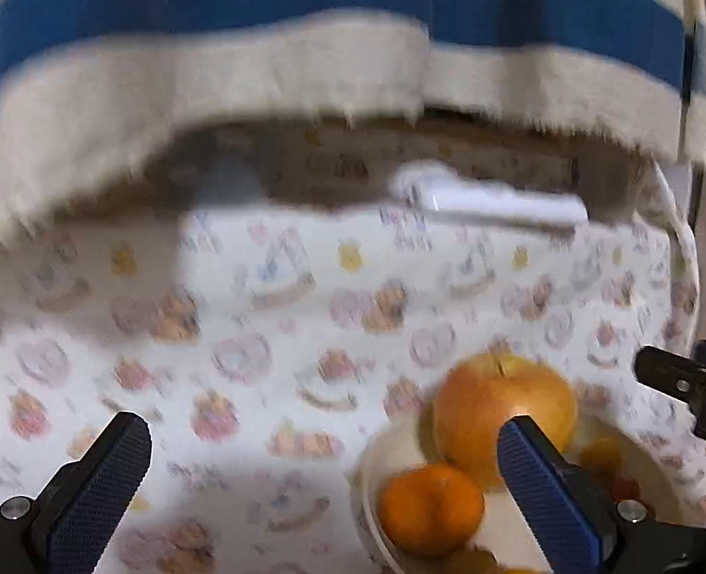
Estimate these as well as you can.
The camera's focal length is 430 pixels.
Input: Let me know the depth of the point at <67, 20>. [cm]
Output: About 9.8 cm from the camera.
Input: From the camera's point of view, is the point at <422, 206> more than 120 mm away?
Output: yep
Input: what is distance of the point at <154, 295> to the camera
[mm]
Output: It's about 233 mm away.
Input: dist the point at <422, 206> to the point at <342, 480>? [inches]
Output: About 7.1 in.
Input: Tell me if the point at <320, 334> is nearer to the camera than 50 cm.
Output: yep
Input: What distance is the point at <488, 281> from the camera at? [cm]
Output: Roughly 30.2 cm.
